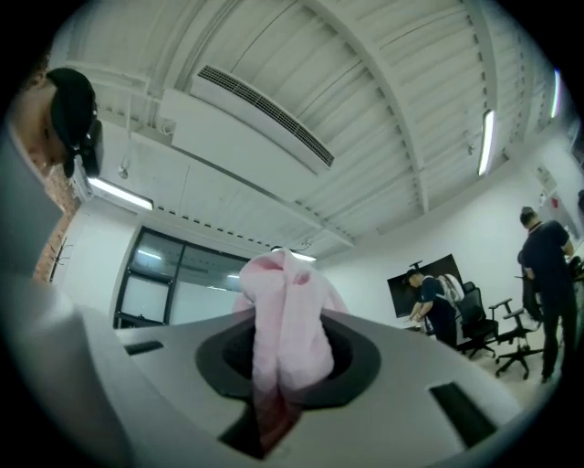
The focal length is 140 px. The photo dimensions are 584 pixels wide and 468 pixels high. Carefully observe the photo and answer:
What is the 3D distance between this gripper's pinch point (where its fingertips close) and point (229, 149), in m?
1.362

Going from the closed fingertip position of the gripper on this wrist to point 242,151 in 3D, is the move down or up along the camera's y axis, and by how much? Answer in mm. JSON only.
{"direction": "up", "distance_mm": 785}

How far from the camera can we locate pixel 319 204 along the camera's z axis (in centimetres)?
225.4

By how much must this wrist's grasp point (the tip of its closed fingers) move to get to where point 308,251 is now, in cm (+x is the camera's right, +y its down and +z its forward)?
(49.9, 48.1, 364.1)

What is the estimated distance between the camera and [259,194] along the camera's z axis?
171.8 cm

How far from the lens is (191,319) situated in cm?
200.9

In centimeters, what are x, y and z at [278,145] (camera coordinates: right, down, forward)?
(-10.9, -77.2, 110.5)

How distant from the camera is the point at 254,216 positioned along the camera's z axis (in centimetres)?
243.0

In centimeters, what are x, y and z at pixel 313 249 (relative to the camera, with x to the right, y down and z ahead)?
(59.6, 44.2, 361.3)

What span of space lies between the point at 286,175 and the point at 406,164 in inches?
72.15

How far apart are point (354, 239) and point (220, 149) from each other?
3.371m

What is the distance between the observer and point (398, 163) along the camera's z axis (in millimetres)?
1562

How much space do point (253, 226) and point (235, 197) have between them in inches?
31.90

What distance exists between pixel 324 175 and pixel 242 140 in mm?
1157

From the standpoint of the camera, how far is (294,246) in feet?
11.529

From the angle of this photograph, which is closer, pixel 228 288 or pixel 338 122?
pixel 338 122

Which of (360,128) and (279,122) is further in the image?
(360,128)

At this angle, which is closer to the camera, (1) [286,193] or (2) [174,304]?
(1) [286,193]

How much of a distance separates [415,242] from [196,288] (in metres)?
4.599

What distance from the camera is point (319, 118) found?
1137 mm

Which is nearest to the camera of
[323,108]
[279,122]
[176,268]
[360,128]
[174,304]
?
[279,122]

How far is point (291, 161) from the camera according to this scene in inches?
48.36

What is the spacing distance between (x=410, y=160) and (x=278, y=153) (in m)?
1.917

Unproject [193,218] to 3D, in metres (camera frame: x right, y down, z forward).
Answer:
(-1.878, -0.262, 2.336)

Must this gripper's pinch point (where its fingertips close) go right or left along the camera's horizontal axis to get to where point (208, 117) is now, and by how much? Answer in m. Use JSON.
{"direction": "left", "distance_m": 0.644}

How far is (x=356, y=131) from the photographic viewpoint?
1248 mm

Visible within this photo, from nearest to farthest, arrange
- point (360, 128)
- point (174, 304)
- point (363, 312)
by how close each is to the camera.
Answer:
point (360, 128)
point (174, 304)
point (363, 312)
